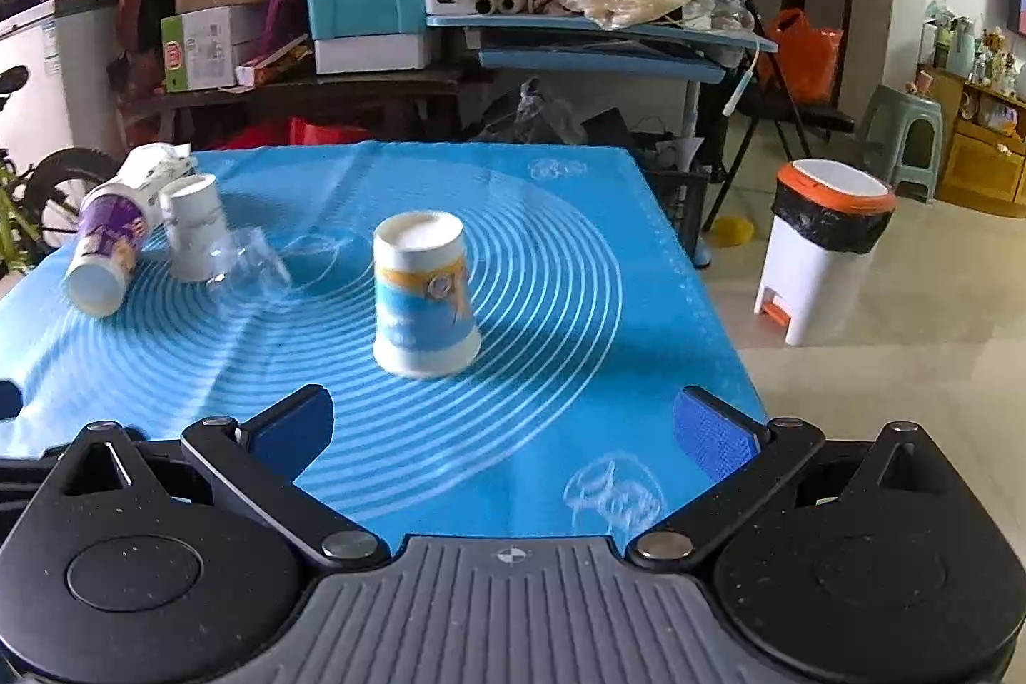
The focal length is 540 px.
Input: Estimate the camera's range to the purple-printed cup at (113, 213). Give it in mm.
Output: roughly 362 mm
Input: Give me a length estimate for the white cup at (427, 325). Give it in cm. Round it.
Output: roughly 9 cm
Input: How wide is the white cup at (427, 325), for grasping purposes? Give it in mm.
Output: roughly 51 mm
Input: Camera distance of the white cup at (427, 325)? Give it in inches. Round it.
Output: roughly 11 in
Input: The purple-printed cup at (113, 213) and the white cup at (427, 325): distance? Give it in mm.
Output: roughly 311 mm
